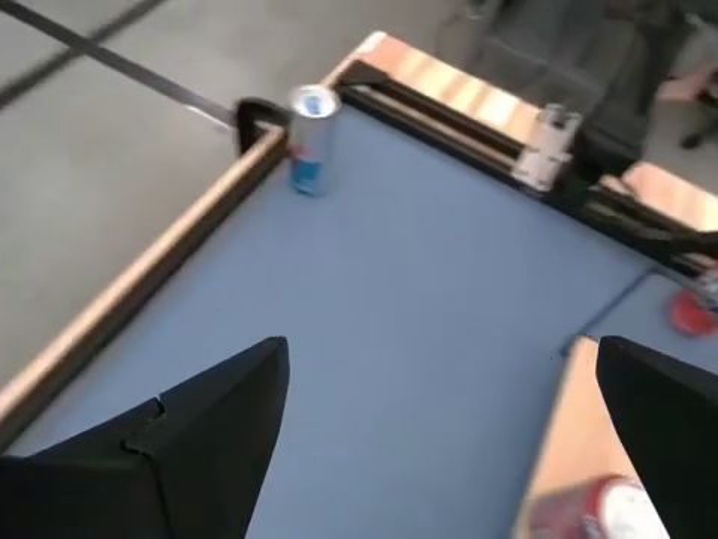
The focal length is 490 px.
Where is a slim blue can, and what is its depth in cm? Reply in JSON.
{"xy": [313, 99], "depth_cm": 54.3}
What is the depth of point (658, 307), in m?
0.65
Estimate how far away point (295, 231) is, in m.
0.60
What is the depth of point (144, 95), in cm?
181.3
